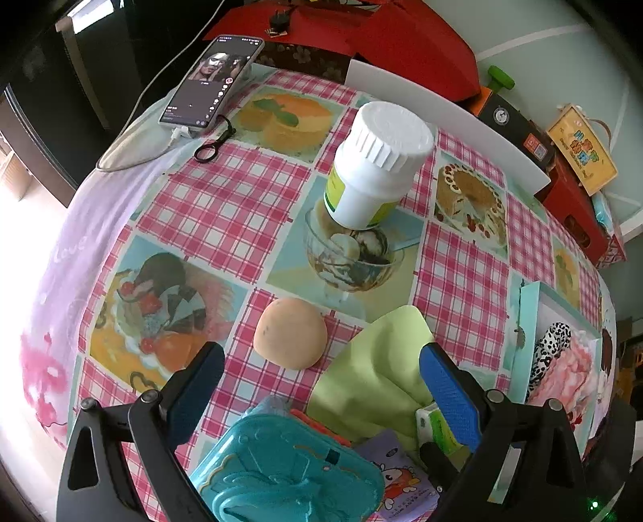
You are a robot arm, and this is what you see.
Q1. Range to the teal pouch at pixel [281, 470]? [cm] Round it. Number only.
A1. 8

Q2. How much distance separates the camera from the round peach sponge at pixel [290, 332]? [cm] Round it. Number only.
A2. 16

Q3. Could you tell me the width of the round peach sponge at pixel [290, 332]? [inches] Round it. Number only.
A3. 2

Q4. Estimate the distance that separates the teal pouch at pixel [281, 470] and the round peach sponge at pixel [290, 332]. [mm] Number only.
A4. 93

